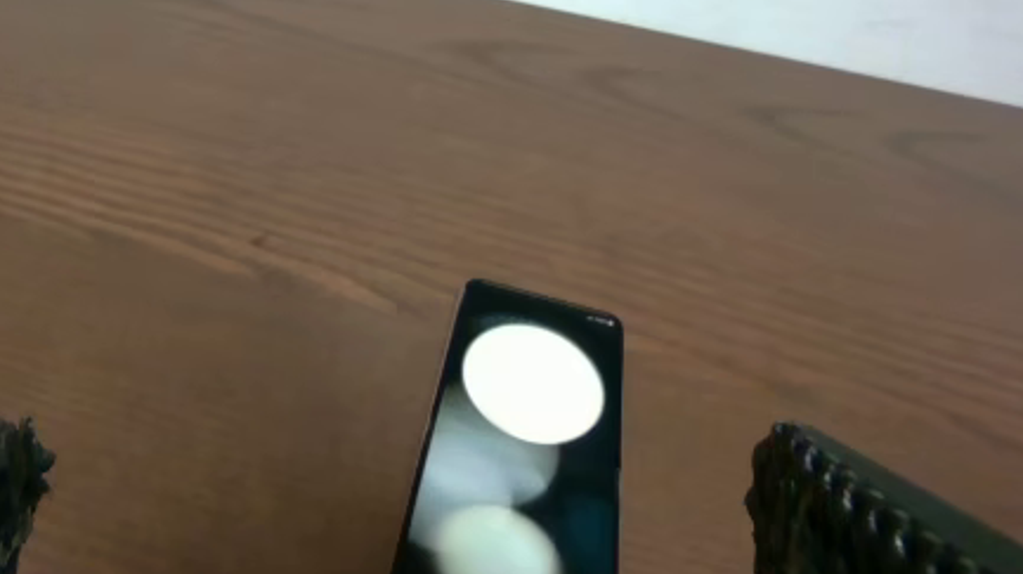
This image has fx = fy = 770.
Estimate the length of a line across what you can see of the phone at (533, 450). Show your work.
True size ≈ 7.2 cm
Edge pixels: (423, 448), (619, 453)
Size in the image = √((619 - 423)² + (453 - 448)²) = 196 px
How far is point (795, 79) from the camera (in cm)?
55.9
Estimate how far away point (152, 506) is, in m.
0.245
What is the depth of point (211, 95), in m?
0.438
